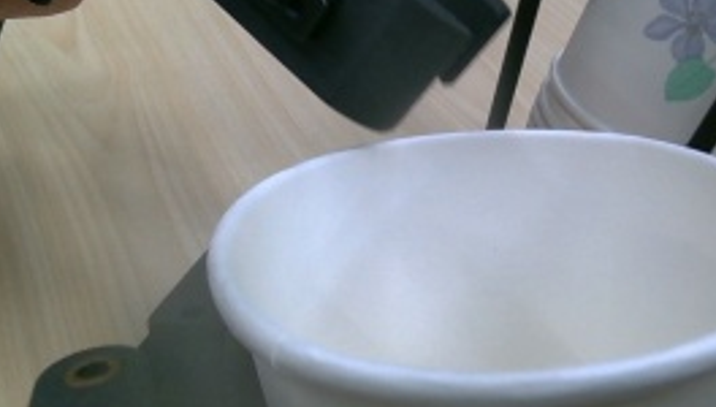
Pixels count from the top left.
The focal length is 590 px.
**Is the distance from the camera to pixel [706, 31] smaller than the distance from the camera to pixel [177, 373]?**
No.

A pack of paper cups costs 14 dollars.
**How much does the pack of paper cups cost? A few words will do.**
14 dollars

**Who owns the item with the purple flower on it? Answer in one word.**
Unknown

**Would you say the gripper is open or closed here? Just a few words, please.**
Can't tell from this view

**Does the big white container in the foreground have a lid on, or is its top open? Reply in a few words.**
Its top is open

